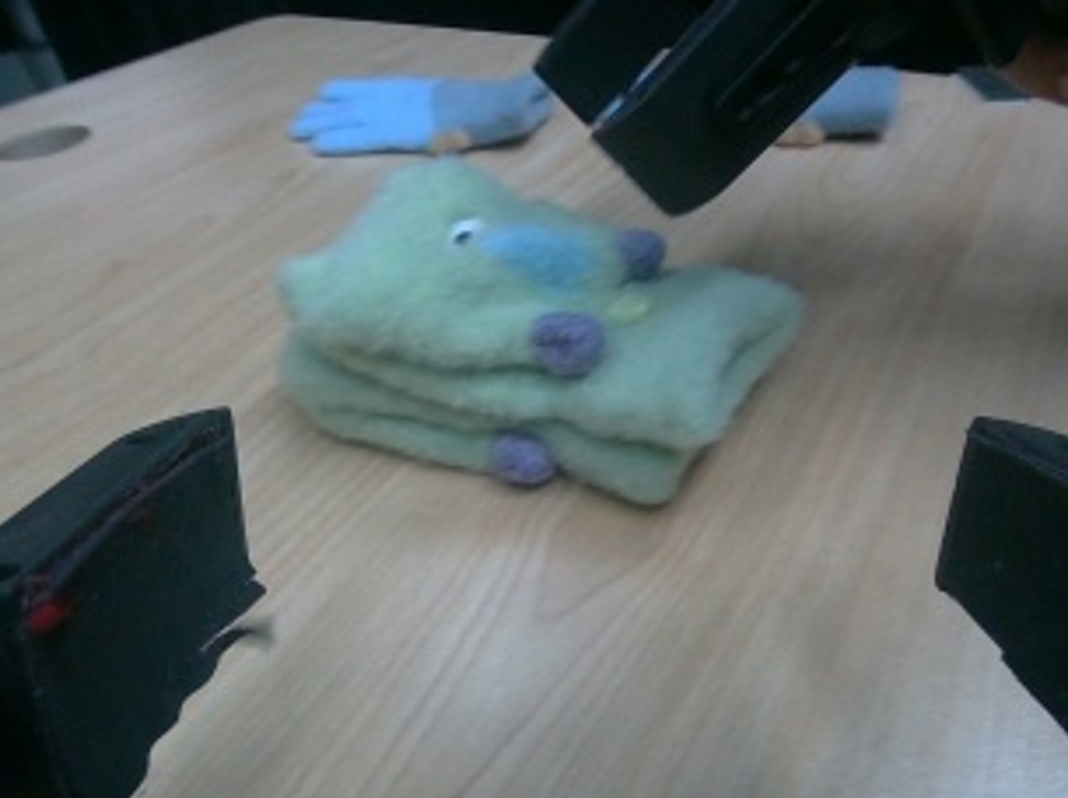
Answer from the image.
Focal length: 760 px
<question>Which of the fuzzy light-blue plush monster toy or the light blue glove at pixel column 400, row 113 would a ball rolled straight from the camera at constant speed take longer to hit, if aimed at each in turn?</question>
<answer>The light blue glove.</answer>
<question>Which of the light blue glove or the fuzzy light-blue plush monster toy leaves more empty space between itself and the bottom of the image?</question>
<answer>The light blue glove.</answer>
